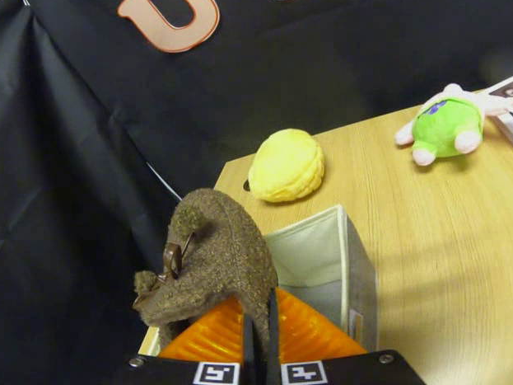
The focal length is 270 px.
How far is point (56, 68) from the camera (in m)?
0.673
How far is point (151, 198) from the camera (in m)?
0.934
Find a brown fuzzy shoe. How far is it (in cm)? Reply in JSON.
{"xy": [213, 258], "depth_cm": 13.9}
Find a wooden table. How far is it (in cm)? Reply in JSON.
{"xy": [468, 258], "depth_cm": 26.2}
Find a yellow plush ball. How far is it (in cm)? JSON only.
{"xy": [287, 165], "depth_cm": 49.2}
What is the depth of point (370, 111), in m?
0.688
